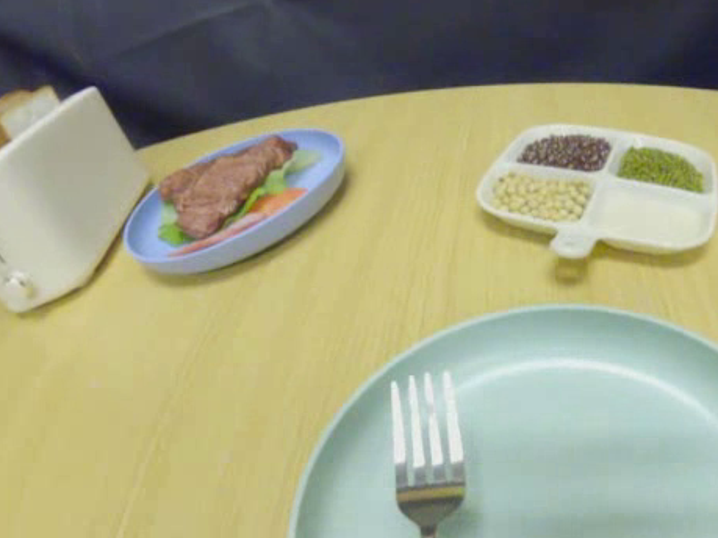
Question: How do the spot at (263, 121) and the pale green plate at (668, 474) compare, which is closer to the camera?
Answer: The pale green plate at (668, 474) is nearer the lens.

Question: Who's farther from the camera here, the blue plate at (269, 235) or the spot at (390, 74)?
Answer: The spot at (390, 74), by depth.

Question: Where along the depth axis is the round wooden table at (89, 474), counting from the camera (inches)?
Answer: Approximately 9.3 in.

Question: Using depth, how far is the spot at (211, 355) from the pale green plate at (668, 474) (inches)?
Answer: It comes to 9.9 in.

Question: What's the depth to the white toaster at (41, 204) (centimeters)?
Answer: Looks like 33.9 cm.

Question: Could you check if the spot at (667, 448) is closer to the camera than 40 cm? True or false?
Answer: True.

